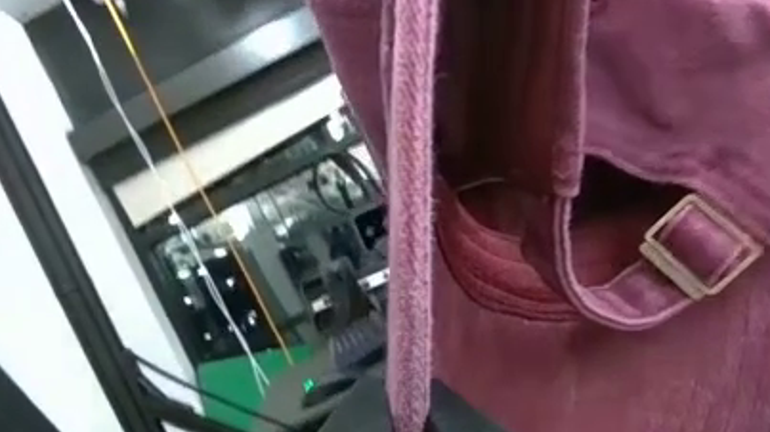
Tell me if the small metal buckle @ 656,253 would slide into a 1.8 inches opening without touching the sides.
yes

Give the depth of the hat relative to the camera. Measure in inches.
6.5 inches

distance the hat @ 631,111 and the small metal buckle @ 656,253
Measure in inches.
1.5 inches

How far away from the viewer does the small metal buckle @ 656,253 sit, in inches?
6.3 inches

